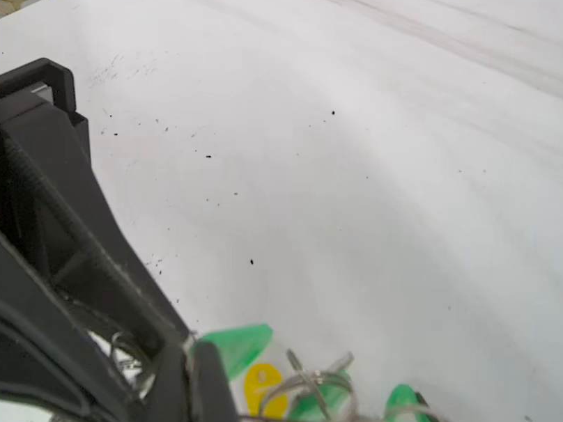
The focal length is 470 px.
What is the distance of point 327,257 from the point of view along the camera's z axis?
12.39 inches

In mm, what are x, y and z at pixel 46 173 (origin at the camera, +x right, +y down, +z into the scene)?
(-66, -9, 121)

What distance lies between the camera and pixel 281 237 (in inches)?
12.68

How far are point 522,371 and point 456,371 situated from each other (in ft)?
0.10

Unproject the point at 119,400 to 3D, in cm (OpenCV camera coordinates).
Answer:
(-3.5, 3.7, 10.4)

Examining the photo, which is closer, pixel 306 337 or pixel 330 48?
pixel 306 337

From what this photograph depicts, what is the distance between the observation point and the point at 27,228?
0.14 metres

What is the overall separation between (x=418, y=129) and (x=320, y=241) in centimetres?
10.6

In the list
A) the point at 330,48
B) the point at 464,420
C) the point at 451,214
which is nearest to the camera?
the point at 464,420

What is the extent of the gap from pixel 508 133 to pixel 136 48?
1.012 feet

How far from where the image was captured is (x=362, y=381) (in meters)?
0.28

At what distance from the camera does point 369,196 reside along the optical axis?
33.1 centimetres

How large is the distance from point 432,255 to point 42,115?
0.803ft

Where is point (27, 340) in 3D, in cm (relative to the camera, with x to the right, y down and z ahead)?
(-5.9, 2.8, 10.6)

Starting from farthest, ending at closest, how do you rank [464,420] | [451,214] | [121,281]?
[451,214], [464,420], [121,281]

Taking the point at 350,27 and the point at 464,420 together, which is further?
the point at 350,27

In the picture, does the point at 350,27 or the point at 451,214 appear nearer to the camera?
the point at 451,214

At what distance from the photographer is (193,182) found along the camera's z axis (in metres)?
0.35

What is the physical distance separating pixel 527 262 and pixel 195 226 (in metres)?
0.20

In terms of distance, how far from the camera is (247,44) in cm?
40.3

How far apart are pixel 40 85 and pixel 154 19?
12.58 inches

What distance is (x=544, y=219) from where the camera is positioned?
31.7 cm

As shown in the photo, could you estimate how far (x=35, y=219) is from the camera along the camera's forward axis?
0.13 metres
